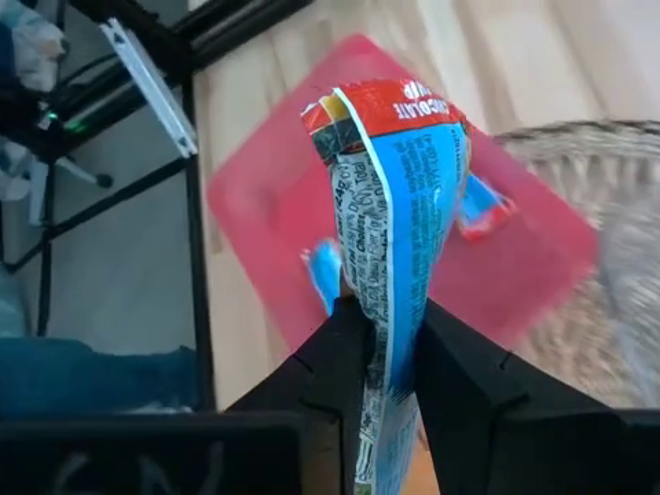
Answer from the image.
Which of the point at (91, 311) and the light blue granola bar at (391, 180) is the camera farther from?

The point at (91, 311).

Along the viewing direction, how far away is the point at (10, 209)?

Roughly 228.2 centimetres.

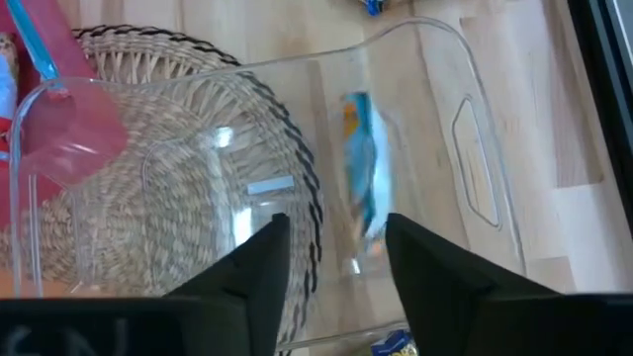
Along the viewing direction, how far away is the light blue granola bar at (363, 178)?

Roughly 27.3 centimetres.

